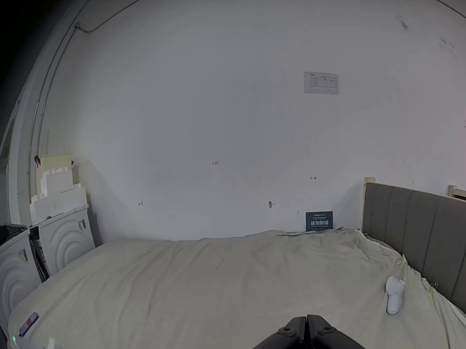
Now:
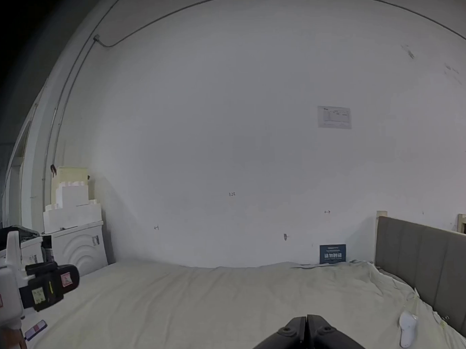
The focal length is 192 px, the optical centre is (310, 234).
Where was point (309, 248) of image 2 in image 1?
[295, 215]
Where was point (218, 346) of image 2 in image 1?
[199, 316]
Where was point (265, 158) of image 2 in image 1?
[249, 125]
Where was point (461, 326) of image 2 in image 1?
[451, 294]
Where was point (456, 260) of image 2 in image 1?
[445, 224]
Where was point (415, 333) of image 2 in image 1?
[402, 299]
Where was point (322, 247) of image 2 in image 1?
[308, 214]
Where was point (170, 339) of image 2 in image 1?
[152, 312]
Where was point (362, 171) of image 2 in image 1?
[349, 137]
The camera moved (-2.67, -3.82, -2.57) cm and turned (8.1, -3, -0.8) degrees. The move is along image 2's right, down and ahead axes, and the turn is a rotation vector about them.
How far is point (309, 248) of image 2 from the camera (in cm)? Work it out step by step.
In image 1: (295, 215)
Lens distortion: small
With the camera's turn undone = (295, 215) rotated by (-8.1, 3, 0.8) degrees = (305, 242)
Parallax in y = 242 - 248 = -6 px, too small to triangulate
Depth ≈ 126.3 cm
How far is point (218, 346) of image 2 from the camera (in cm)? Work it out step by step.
In image 1: (199, 316)
Lens distortion: too large to triangulate
Depth ≈ 46.6 cm
